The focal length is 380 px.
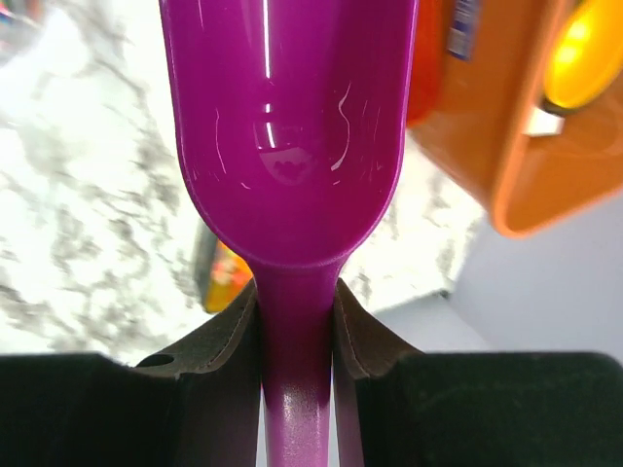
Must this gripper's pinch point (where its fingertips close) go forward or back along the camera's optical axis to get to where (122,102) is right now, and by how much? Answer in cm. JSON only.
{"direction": "forward", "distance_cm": 16.0}

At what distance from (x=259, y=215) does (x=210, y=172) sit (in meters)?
0.017

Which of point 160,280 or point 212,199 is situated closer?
point 212,199

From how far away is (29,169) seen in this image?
12.16 inches

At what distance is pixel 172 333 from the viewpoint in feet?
1.628

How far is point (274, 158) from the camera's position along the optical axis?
0.105m

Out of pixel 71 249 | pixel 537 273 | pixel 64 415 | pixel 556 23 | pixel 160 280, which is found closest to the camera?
pixel 64 415

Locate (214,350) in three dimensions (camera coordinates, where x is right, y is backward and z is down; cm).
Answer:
(-2.1, -8.1, 2.5)

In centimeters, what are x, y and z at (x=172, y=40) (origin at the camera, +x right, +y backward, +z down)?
(-3.4, -9.1, -4.7)

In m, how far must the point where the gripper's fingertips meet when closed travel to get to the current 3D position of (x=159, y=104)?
0.251

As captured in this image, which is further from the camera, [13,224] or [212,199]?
[13,224]

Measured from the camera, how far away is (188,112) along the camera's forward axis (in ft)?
0.316

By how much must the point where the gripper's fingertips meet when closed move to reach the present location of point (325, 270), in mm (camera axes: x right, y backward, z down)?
(9, 41, -10)

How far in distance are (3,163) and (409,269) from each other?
560mm

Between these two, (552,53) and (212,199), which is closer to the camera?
(212,199)

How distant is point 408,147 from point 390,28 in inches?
16.10

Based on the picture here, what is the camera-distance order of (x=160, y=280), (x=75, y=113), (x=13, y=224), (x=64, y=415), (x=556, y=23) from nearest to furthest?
(x=64, y=415), (x=556, y=23), (x=75, y=113), (x=13, y=224), (x=160, y=280)

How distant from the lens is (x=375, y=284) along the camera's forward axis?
642 millimetres

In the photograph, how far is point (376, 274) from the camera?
62.5 centimetres

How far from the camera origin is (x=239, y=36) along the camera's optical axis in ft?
0.316

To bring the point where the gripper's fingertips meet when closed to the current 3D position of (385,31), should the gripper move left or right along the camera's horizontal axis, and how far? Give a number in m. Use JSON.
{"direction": "right", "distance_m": 0.024}

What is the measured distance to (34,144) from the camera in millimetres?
299

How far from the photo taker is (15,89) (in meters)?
0.274

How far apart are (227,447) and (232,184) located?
63mm

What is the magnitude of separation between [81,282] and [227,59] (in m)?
0.378

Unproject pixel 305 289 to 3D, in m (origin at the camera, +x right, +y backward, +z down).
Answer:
(-0.003, -0.108, 0.015)

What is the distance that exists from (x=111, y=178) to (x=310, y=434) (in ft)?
1.006
